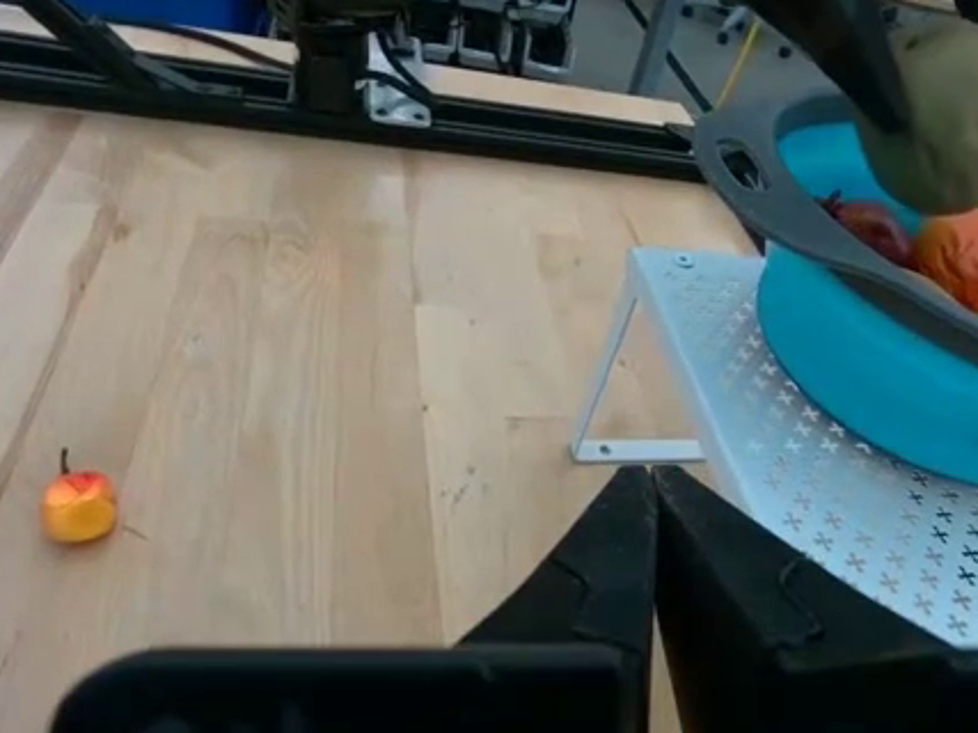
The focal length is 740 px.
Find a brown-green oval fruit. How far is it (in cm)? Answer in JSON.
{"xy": [944, 161], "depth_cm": 24.6}
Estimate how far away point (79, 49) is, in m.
0.530
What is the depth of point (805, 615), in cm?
6.2
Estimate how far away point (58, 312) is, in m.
0.406
